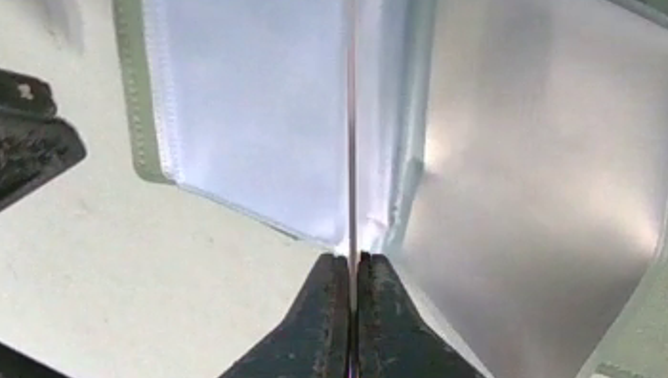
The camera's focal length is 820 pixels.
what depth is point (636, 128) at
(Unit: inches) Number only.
6.0
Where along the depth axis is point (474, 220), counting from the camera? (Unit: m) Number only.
0.183
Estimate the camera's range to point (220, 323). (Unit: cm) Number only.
27.2
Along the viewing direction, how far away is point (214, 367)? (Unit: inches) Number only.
11.3
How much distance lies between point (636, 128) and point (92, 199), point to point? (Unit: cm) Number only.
18.5
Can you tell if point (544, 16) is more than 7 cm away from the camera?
Yes
